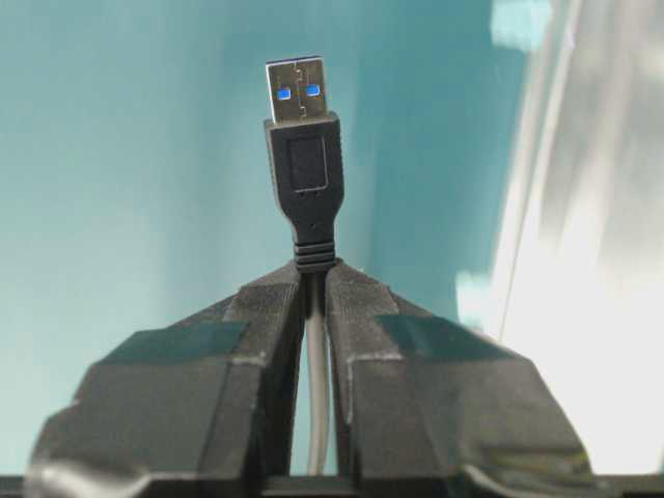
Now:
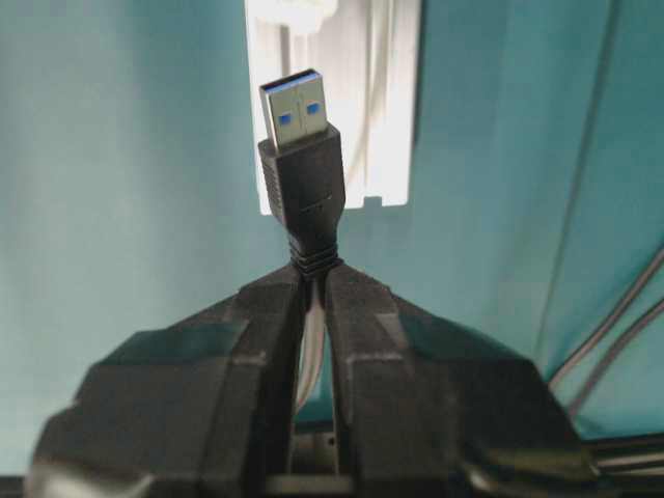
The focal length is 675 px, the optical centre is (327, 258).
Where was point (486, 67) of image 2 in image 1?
out of view
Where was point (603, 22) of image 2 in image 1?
out of view
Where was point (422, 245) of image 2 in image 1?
out of view
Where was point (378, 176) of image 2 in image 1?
out of view
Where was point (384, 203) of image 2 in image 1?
out of view
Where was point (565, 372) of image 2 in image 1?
out of view
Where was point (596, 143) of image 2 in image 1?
out of view
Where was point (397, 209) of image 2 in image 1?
out of view
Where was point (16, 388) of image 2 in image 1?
out of view
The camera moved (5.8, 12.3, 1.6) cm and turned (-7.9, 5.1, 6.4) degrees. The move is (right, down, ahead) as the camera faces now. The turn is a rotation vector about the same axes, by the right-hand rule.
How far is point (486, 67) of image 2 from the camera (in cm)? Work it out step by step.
In image 1: out of view, so can't triangulate
Depth by eye ≈ 27.9 cm
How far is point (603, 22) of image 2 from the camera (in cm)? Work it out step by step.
In image 1: out of view, so can't triangulate
Depth by eye ≈ 27.4 cm
